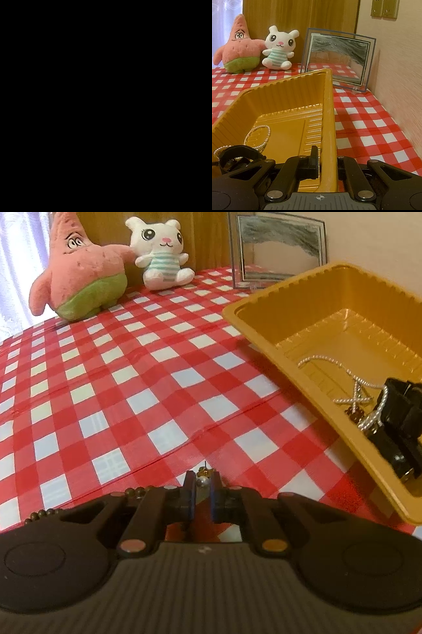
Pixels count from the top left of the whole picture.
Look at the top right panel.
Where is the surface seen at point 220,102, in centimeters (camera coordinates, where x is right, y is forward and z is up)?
(-27.4, 37.6, 0.9)

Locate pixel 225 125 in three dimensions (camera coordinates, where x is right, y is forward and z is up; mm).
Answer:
(-154, 225, -33)

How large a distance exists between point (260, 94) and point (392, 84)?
32.9 cm

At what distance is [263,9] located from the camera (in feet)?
1.718

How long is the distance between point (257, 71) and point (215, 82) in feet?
0.562

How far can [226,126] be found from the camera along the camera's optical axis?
22.7cm

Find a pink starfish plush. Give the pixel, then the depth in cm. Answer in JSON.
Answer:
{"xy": [240, 48], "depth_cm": 49.4}

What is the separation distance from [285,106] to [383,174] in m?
0.281

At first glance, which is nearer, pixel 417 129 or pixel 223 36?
pixel 417 129

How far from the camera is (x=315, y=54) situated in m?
0.464

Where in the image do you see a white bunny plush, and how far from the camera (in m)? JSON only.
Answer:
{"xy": [279, 49], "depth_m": 0.543}

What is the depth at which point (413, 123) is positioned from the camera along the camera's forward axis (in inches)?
11.39

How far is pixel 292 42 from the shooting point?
0.560 m

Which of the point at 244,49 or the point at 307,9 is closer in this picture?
the point at 244,49

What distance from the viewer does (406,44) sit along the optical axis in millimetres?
305

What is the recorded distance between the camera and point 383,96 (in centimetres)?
42.3

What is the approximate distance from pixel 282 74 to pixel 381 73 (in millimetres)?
342

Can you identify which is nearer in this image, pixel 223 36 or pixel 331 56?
pixel 331 56

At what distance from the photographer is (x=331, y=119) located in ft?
0.459
